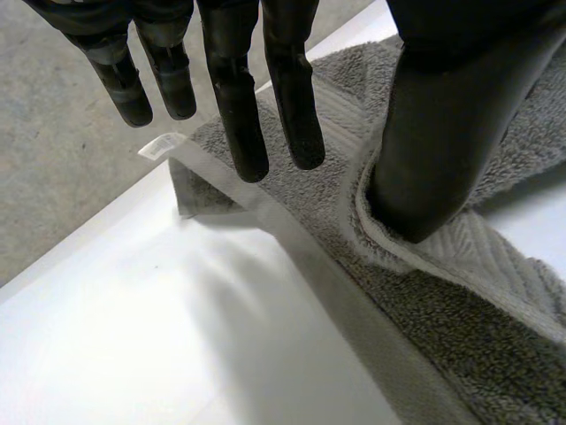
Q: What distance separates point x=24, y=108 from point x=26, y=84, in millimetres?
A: 36 mm
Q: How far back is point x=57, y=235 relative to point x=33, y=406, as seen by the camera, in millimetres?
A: 343 mm
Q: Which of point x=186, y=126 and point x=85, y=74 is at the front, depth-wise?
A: Point x=85, y=74
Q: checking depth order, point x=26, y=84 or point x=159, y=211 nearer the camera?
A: Point x=159, y=211
